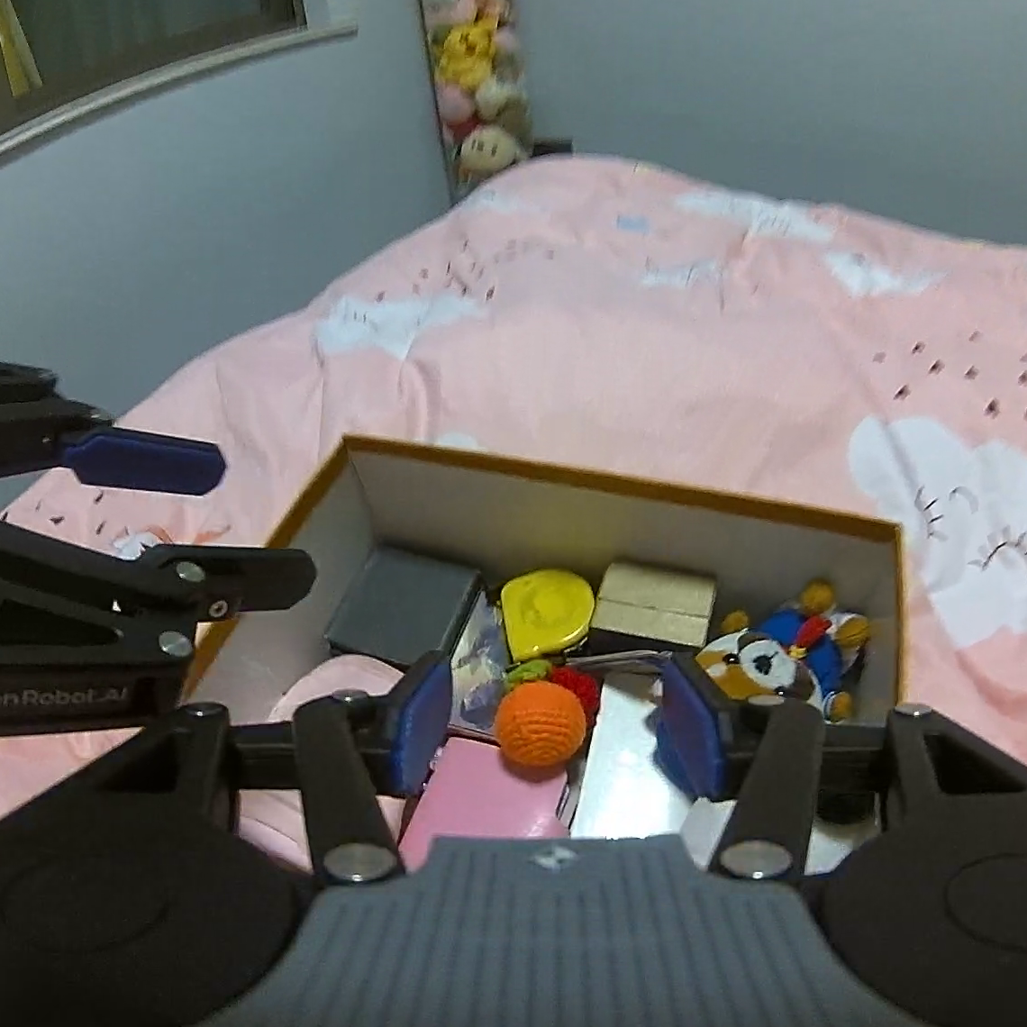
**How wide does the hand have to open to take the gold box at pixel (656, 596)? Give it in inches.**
2 inches.

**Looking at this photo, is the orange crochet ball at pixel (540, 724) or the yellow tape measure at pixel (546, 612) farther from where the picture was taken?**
The yellow tape measure.

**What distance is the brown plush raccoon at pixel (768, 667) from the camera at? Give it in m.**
0.28 meters.

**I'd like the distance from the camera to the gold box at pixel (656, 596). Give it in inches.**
13 inches.

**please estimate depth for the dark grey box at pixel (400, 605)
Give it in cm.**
37 centimeters.

